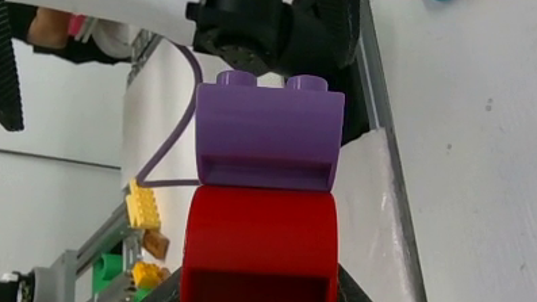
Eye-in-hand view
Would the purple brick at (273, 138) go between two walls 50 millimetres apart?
Yes
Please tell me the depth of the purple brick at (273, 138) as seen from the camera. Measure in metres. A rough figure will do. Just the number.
0.11
